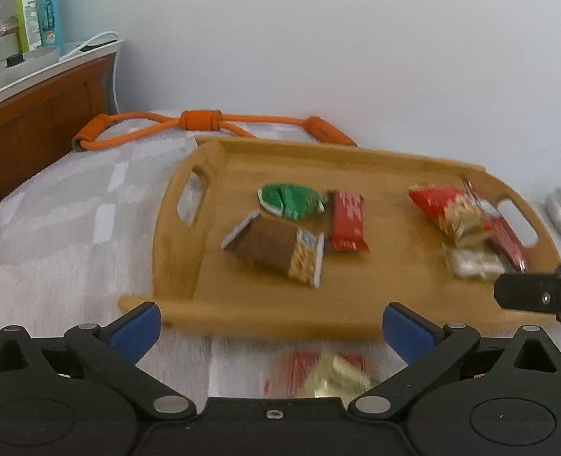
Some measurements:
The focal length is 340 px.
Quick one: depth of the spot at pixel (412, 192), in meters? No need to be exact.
About 0.32 m.
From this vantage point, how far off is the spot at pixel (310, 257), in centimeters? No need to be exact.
About 25 cm.
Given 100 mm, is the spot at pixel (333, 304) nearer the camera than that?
No.
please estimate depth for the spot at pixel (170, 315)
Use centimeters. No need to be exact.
About 19 cm.
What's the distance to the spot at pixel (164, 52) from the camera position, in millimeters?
About 528 mm.
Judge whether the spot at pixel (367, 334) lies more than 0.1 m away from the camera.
Yes.
